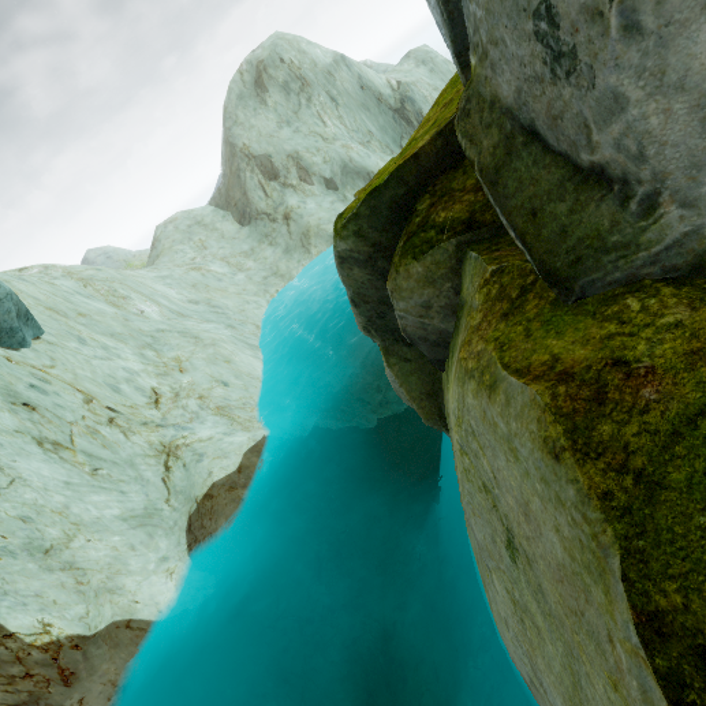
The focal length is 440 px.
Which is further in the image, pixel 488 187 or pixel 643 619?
pixel 488 187

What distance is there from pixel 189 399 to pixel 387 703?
12525mm

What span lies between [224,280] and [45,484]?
61.5ft

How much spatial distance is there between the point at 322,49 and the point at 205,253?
20.5 m

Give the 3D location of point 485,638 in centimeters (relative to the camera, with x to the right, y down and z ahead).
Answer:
(284, 609, 922)

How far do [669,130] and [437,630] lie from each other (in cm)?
1193

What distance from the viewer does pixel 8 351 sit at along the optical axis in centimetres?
1504

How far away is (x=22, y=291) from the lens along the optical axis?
17.5 metres

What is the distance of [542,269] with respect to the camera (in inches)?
140

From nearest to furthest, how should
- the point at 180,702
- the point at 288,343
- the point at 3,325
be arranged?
the point at 180,702, the point at 3,325, the point at 288,343

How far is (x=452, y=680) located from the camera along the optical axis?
1011 cm

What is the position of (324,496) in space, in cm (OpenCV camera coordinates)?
(-103, 521, 1585)

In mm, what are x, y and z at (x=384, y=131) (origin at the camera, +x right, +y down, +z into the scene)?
(2757, -19168, 38007)

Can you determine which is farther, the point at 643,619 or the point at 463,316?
the point at 463,316

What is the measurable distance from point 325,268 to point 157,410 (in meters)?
16.7

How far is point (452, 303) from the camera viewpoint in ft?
20.4

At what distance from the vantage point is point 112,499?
1464 cm

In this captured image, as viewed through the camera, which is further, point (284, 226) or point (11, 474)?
point (284, 226)

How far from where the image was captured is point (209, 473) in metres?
15.1

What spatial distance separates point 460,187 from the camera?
6.46 m

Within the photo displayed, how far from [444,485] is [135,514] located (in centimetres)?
1029

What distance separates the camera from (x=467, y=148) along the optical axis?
3941 mm

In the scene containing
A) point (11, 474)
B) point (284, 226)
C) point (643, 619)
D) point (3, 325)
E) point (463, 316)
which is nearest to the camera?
point (643, 619)
